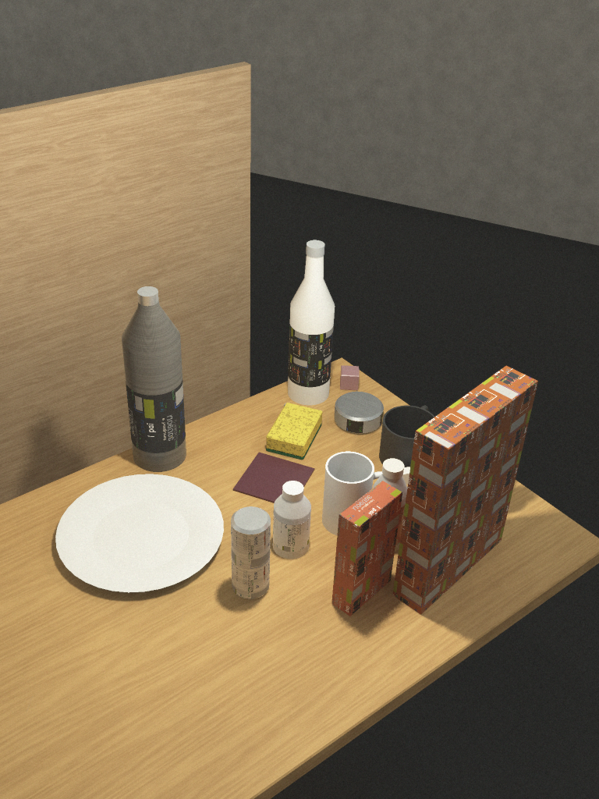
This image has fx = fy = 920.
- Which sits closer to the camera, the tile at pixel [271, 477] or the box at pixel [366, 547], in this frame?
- The box.
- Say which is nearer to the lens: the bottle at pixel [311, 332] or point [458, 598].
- Point [458, 598].
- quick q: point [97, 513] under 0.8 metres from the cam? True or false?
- False.
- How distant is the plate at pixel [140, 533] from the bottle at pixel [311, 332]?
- 0.45 metres.
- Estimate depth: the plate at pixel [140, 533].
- 1.37 metres.
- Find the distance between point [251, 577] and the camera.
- 1.25 metres.
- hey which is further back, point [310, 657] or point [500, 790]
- Point [500, 790].
